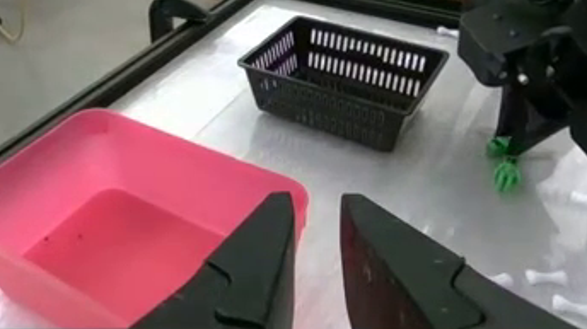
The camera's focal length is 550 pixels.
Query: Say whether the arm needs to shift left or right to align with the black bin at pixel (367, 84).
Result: To bring the tool in line with the black bin at pixel (367, 84), nudge it right.
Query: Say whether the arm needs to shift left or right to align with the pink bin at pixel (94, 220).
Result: To bring the tool in line with the pink bin at pixel (94, 220), nudge it left.
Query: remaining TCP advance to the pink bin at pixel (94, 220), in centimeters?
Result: Measured along the approach axis, the fingertips are short of the pink bin at pixel (94, 220) by 25 centimeters.
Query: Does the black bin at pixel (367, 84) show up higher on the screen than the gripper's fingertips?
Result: Yes.
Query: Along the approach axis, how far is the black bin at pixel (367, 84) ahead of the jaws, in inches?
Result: Along where the gripper points, the separation between its tips and the black bin at pixel (367, 84) is 16 inches.
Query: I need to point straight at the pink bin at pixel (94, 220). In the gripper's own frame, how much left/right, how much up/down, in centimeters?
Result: The sideways and vertical offset from the gripper's axis to the pink bin at pixel (94, 220) is 13 centimeters to the left and 15 centimeters down.
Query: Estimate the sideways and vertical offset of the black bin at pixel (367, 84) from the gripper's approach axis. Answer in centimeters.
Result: In the tool frame, pointing the fingers straight at the black bin at pixel (367, 84) calls for a shift of 8 centimeters to the right and 9 centimeters down.
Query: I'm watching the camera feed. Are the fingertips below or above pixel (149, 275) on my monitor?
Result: The fingertips appear above pixel (149, 275) in the camera image.
